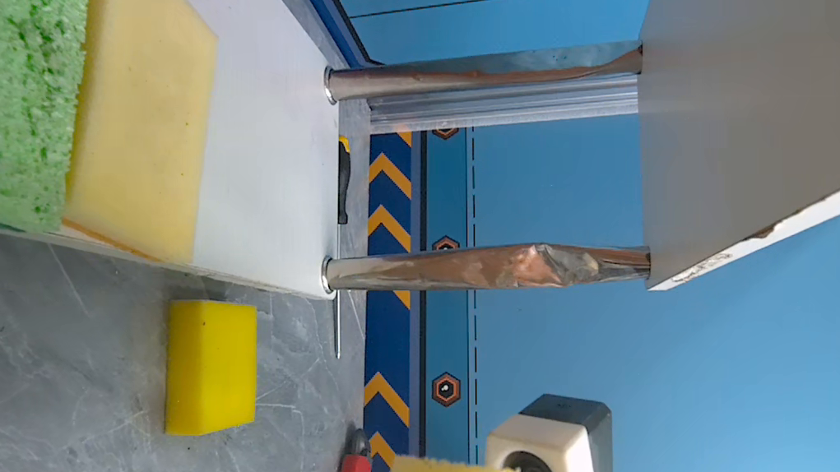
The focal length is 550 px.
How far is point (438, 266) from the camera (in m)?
0.453
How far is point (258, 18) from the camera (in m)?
0.374
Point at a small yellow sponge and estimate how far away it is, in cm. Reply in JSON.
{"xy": [212, 349], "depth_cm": 37.7}
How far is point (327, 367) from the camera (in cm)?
63.9
